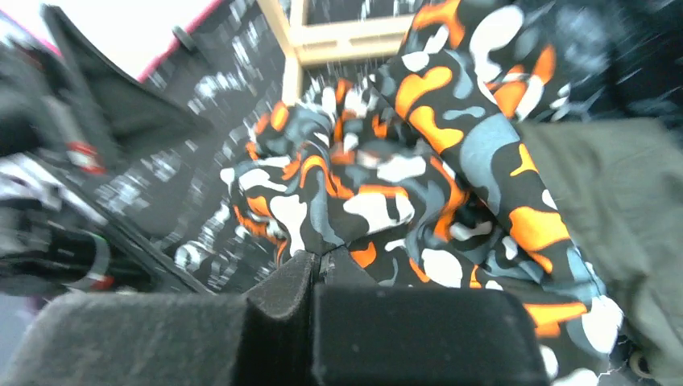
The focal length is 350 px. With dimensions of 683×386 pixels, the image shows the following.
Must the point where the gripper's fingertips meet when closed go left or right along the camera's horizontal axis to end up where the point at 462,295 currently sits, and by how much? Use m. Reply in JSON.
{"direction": "right", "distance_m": 0.020}

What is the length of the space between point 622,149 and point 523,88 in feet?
0.27

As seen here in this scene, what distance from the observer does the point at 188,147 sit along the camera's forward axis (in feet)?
1.47

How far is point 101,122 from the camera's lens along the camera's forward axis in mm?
209

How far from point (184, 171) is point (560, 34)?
1.425ft

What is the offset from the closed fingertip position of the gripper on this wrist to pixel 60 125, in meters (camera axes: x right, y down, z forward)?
(-0.165, -0.062, 0.063)

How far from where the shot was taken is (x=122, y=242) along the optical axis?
1.406 feet

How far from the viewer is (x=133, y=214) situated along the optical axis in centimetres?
43.8

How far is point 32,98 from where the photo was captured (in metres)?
0.21

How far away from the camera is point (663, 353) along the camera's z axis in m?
0.26

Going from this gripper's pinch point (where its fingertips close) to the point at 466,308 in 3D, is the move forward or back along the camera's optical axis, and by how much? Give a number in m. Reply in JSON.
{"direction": "back", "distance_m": 0.116}

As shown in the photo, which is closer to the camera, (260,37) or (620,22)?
(620,22)

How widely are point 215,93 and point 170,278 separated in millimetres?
243

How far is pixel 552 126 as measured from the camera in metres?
0.26

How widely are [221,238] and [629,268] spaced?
38.1 centimetres

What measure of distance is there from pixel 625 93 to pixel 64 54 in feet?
1.41

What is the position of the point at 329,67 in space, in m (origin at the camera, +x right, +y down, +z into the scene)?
(-0.016, -0.163, 0.440)

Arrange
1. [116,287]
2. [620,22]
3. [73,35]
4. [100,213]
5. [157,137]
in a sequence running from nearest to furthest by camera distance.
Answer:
1. [73,35]
2. [157,137]
3. [620,22]
4. [116,287]
5. [100,213]

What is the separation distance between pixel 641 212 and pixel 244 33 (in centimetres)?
48.5

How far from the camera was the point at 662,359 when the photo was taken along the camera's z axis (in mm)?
257

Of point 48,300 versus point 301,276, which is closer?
point 301,276

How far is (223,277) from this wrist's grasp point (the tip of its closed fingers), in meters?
0.28

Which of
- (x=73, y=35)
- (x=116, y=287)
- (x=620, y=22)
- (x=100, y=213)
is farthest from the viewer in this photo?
(x=100, y=213)

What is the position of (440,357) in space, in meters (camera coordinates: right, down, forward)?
(0.008, 0.014, 0.030)

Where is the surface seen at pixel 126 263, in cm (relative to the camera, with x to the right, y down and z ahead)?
(-26.0, 8.0, 41.6)

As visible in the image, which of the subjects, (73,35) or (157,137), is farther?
(157,137)

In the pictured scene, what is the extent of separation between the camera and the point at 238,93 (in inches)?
17.98
